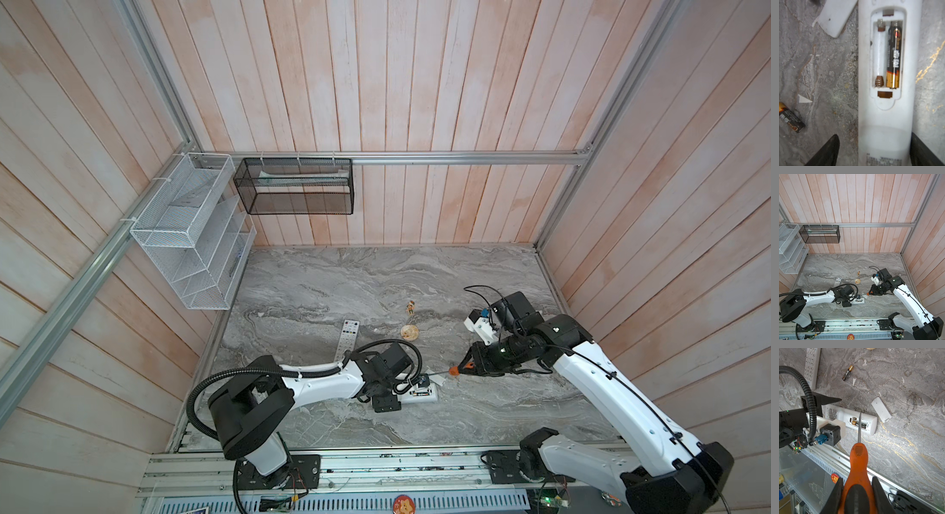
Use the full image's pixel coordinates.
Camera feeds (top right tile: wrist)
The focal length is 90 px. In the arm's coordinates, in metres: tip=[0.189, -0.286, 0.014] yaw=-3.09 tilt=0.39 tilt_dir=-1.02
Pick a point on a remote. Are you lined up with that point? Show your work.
Remote: pixel (886, 122)
Spot straight below the gripper: (872, 139)
Gap right in the picture ≈ 0.014 m
Gap up in the picture ≈ 0.024 m
Picture right, in the arm's axes = (cos(yaw), sin(yaw)) = (cos(-3.09), sin(-3.09)) = (-0.999, -0.052)
Picture up, in the arm's axes = (-sin(yaw), cos(yaw)) = (0.052, -0.999)
Move = gap right × picture right + gap up × picture up = 0.014 × (-0.999, -0.052) + 0.024 × (0.052, -0.999) = (-0.013, -0.025) m
Target = tip + move = (0.189, -0.286) + (-0.013, -0.025) = (0.176, -0.311) m
Distance to move = √((-0.013)² + (-0.025)²) = 0.028 m
Lined up (within 0.02 m)? 0.028 ≥ 0.02, so no
